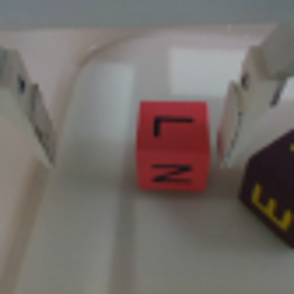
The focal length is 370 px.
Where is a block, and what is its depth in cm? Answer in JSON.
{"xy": [173, 152], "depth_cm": 17.1}
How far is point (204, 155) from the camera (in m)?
0.171
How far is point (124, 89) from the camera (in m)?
0.247
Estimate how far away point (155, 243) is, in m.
0.182
